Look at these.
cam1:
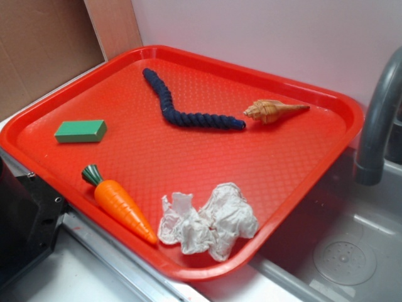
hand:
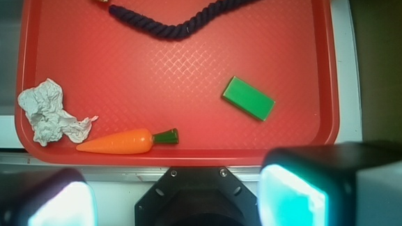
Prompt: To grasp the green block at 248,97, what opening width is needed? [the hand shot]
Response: 0.031 m wide.

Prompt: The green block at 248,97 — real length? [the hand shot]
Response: Somewhere around 0.062 m.

